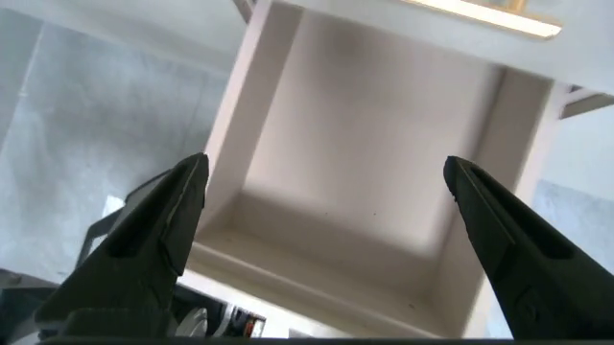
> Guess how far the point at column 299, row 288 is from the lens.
approx. 34.1 centimetres
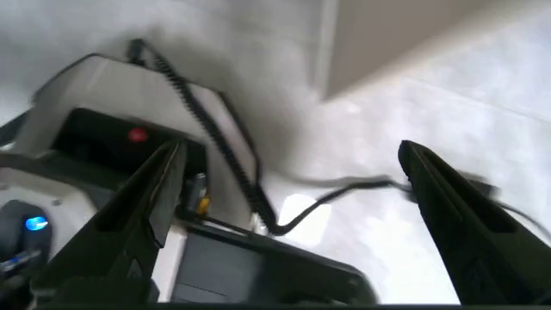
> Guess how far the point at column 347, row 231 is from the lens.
approx. 76.9 centimetres
